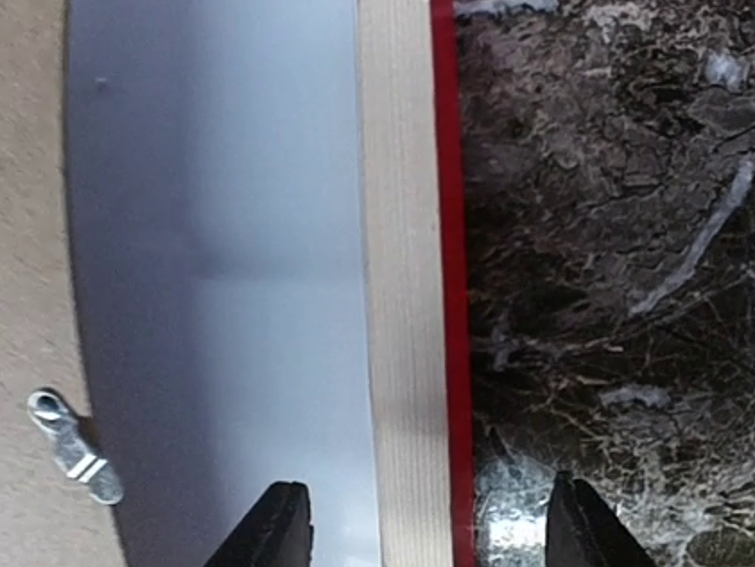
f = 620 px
**Which direction along each gripper axis, and how far, to get the fingertips on the small metal clip near (54, 417)?
[A] left: 7cm / up: 1cm / forward: 0cm [B] right: 7cm / up: 1cm / forward: 0cm**
A

